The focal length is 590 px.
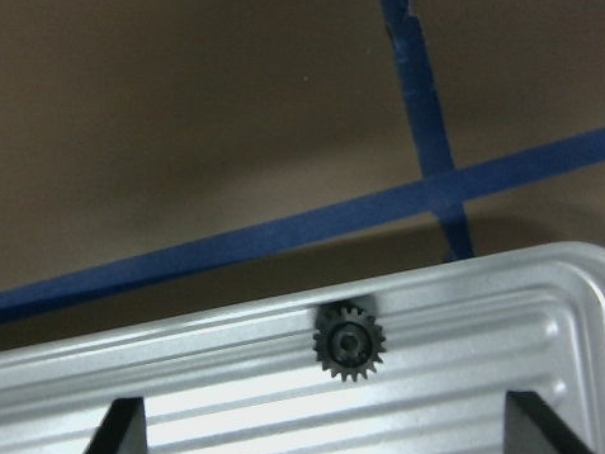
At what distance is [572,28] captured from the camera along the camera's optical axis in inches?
6.90

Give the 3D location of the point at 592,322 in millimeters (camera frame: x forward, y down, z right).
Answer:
(187, 29, 90)

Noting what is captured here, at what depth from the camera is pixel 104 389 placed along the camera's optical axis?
0.614ft

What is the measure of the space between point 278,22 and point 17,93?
8.2 cm

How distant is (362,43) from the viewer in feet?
0.571

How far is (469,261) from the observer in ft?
0.574

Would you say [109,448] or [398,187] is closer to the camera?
[109,448]

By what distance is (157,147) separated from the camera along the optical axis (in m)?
0.177

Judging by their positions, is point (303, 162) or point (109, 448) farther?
point (303, 162)

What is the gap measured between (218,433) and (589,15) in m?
0.170

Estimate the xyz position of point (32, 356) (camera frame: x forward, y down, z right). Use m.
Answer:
(0.184, 0.041, -0.085)

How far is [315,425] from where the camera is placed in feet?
0.625

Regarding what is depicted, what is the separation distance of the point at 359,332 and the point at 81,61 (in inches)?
4.60

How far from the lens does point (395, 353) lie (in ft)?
0.614

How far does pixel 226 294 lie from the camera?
18.5 cm

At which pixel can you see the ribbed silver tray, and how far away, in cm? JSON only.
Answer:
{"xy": [250, 412], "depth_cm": 18.9}

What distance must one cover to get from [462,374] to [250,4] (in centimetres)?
13.1
